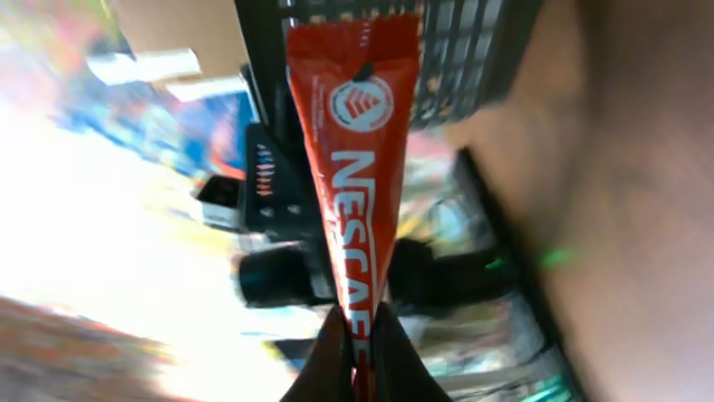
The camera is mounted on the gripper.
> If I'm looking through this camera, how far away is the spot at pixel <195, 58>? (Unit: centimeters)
~75.9 centimetres.
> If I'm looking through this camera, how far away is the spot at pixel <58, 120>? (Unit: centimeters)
~97.1 centimetres.
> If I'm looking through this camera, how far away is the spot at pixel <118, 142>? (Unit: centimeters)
~102.0 centimetres.
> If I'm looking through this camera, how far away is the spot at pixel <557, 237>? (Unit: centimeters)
~35.1 centimetres.
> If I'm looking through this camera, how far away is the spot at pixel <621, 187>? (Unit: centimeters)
~26.2 centimetres.
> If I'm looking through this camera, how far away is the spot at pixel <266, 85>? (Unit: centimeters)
~31.0 centimetres.
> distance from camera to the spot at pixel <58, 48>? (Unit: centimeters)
~88.0 centimetres.
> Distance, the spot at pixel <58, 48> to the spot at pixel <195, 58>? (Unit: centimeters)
~41.6 centimetres.
